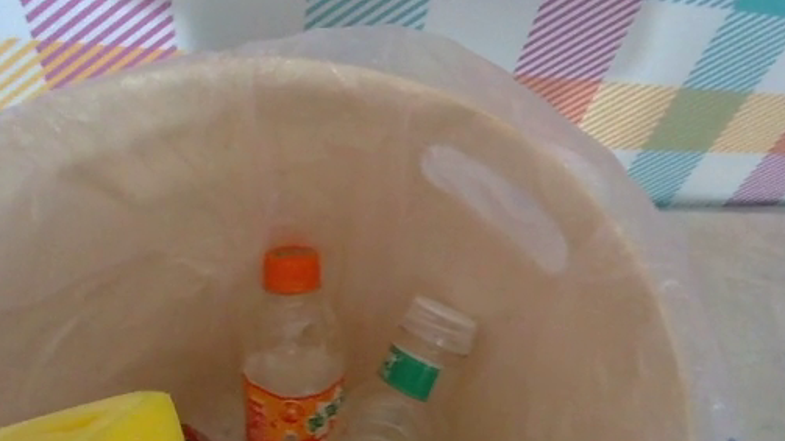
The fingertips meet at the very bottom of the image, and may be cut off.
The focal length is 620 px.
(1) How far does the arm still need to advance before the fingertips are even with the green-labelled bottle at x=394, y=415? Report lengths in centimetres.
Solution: 17.3 centimetres forward.
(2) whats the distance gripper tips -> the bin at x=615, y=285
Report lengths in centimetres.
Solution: About 16.3 centimetres.
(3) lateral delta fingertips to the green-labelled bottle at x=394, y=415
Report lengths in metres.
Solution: 0.047 metres to the left, more or less.
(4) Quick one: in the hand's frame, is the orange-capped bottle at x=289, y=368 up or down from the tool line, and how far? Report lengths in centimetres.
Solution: Move the gripper 16.3 centimetres down.
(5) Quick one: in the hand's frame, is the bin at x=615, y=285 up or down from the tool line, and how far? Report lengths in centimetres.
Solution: You'd move 7.0 centimetres down.
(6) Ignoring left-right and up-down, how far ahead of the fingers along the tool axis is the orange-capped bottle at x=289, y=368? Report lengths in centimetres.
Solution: 19.3 centimetres more.
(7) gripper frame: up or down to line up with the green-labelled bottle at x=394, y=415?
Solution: Move down.
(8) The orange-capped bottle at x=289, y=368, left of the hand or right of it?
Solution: From what I can see, left.
